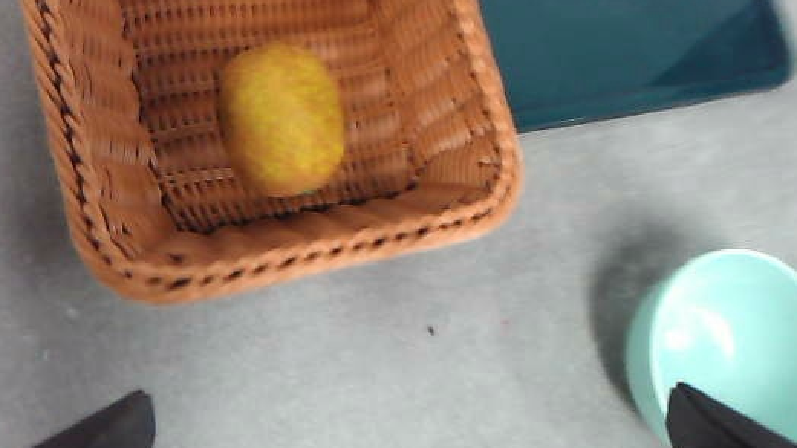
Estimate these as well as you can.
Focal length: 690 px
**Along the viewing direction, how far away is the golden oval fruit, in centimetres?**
31

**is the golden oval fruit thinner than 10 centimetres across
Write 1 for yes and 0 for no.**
1

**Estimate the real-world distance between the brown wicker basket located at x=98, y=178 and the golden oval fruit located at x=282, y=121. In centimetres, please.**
8

